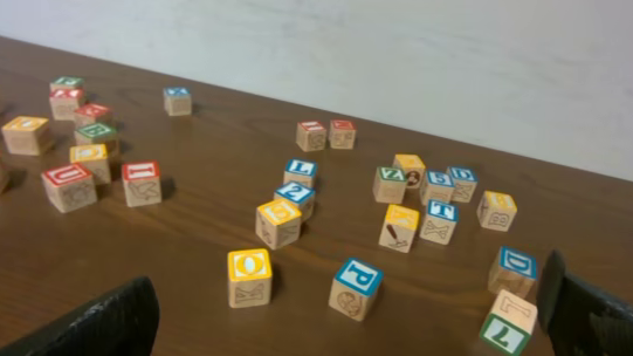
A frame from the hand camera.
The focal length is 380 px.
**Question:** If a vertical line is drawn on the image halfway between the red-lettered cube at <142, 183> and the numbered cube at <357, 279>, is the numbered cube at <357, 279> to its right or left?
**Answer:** Right.

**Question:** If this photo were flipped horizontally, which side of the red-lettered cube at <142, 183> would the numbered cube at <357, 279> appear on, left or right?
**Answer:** Left.

